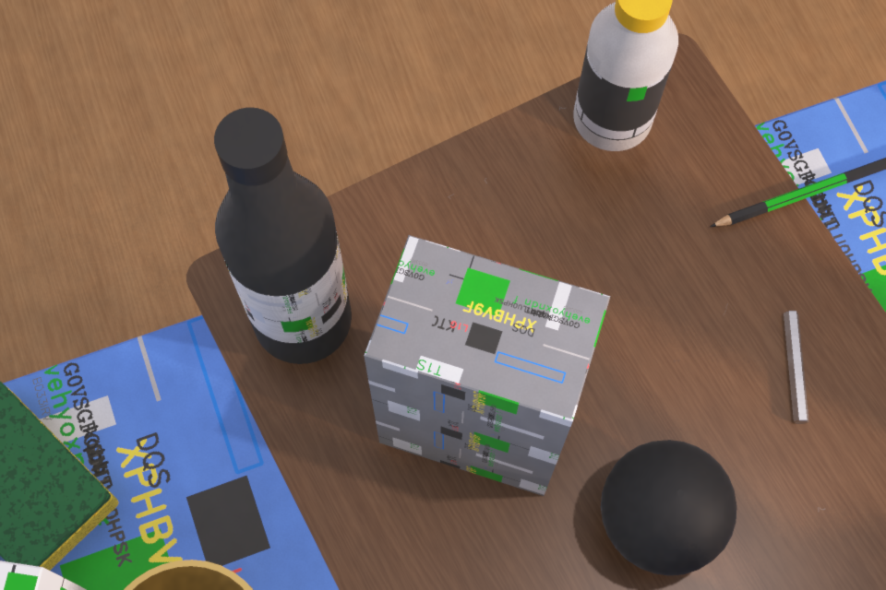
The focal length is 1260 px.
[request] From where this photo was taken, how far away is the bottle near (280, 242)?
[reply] 60.3 cm.
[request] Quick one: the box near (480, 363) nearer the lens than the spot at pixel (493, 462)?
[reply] Yes.
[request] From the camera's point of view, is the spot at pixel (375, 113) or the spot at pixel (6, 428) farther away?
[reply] The spot at pixel (375, 113).
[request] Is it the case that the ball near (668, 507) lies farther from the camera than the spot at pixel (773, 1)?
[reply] No.
